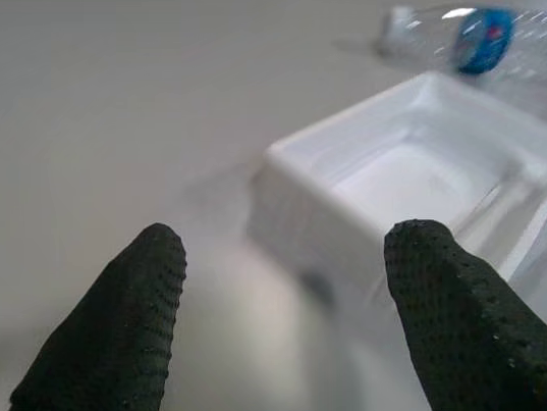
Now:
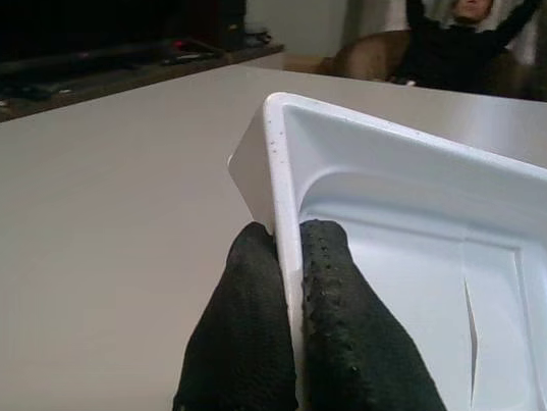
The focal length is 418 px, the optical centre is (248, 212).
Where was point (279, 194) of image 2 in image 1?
moved
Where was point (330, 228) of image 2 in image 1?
on the gripper
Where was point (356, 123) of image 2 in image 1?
moved
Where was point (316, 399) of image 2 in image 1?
on the gripper
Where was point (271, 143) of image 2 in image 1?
moved
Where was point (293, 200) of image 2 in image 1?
moved
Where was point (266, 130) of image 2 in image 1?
moved
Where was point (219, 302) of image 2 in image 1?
on the gripper
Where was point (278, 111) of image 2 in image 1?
moved
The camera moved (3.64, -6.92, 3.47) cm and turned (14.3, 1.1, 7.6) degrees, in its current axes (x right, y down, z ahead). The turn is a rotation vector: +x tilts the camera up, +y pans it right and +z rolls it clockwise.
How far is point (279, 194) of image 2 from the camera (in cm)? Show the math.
Match in image 1: it moved, so can't triangulate
Depth: about 8.8 cm
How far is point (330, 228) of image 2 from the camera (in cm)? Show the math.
Match in image 1: it moves with the camera, so can't triangulate
Depth: about 8.8 cm
